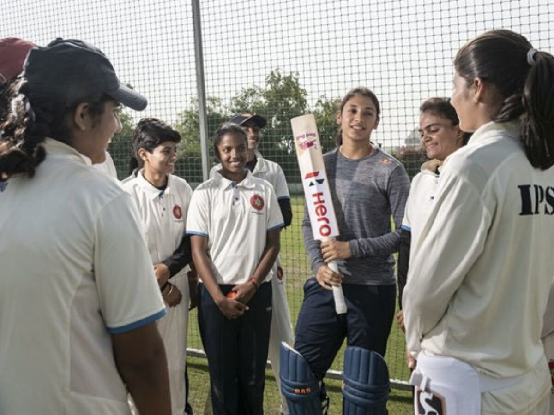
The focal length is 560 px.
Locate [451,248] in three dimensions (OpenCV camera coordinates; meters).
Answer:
(0.50, 0.12, 1.58)

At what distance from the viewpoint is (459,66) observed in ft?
5.67

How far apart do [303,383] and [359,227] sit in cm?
86

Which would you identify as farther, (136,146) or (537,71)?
(136,146)

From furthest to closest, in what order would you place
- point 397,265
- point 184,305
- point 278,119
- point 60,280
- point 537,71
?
1. point 278,119
2. point 184,305
3. point 397,265
4. point 537,71
5. point 60,280

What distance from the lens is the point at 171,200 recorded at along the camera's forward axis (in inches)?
134

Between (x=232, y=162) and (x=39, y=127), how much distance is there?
6.78 ft

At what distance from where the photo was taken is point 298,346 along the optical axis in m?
2.99

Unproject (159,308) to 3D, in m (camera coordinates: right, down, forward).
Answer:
(-0.29, 0.25, 1.35)

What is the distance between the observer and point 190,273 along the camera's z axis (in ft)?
11.7

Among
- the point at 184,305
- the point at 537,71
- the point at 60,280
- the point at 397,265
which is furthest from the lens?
the point at 184,305

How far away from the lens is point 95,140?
141cm

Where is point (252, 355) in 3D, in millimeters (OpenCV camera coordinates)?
(-139, 849, 3201)

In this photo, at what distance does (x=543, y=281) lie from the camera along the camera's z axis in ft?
5.48

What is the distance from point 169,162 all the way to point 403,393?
2.36 metres

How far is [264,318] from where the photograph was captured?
3.26 m

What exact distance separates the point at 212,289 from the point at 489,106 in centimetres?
193

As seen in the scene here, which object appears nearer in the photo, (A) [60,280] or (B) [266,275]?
(A) [60,280]

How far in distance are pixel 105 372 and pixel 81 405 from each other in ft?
0.29

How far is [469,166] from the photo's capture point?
1543 mm

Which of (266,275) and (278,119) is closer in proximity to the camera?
(266,275)

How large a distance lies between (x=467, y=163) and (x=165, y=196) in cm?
219

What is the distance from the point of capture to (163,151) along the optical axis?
132 inches
